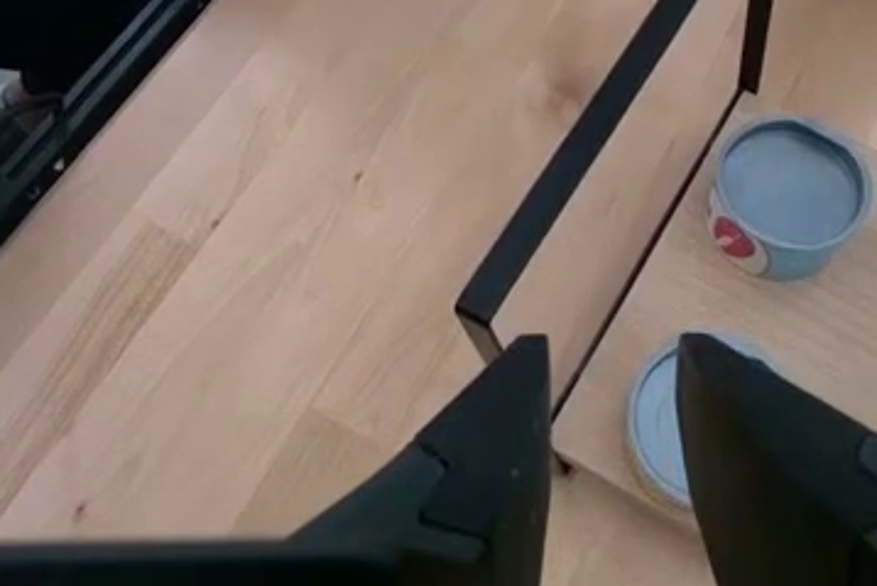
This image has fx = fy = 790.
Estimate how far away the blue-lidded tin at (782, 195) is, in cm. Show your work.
Real size ≈ 7.0 cm
Endpoints: (726, 252), (840, 138)
Size in the image = √((840 − 726)² + (252 − 138)²) = 161 px
Distance from the camera = focal length × real size / size in the image = 790 × 7.0 / 161 = 34.3 cm
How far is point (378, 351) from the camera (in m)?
0.37
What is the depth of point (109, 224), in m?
0.40
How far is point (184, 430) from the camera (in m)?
0.36
